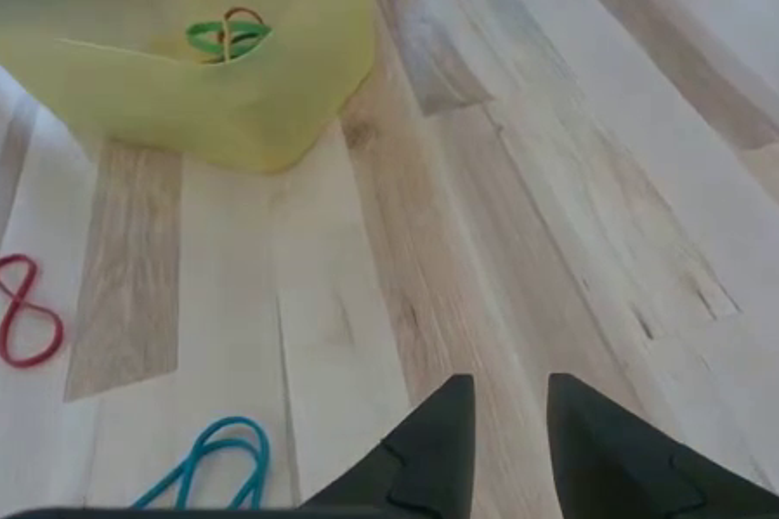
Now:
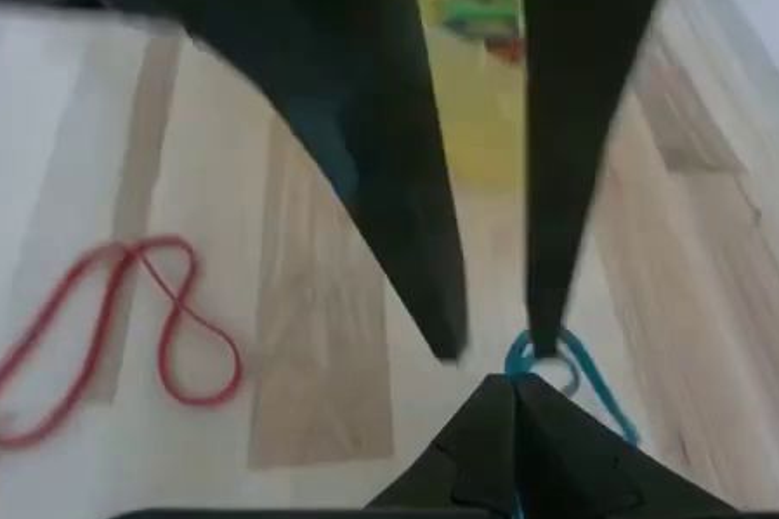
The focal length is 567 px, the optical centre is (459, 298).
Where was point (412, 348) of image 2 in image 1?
[197, 286]
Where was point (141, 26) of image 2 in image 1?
[2, 113]
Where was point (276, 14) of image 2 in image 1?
moved
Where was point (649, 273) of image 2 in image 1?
[399, 194]
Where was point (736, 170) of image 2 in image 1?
[484, 100]
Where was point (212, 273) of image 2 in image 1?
[46, 274]
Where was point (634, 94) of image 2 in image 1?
[399, 64]
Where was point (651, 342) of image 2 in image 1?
[395, 245]
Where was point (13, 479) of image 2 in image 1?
out of view
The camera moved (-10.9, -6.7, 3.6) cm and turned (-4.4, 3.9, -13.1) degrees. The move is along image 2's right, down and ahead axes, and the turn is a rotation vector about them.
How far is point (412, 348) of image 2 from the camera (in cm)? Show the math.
Same point in image 1: (197, 286)
Lens distortion: small
With the camera's turn undone = (197, 286) rotated by (4.4, -3.9, 13.1) degrees = (161, 175)
Shift in x = 161 - 412 = -251 px
Pixels from centre = 161 - 459 = -298 px
Depth = (focal length · move right - pixels from centre · move ahead) / shift = (567 · (-10.9) - (-298) · 3.6) / (-251) = (-6180.3 - (-1072.8)) / (-251) = -5107.5 / (-251) = 20.3 cm
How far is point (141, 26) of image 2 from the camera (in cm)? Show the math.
Same point in image 1: (2, 113)
Lens distortion: small
With the camera's turn undone = (2, 113) rotated by (4.4, -3.9, 13.1) degrees = (-18, -63)
Shift in x = -18 - 141 = -159 px
Pixels from centre = -18 - 459 = -477 px
Depth = (focal length · move right - pixels from centre · move ahead) / shift = (567 · (-10.9) - (-477) · 3.6) / (-159) = (-6180.3 - (-1717.2)) / (-159) = -4463.1 / (-159) = 28.1 cm
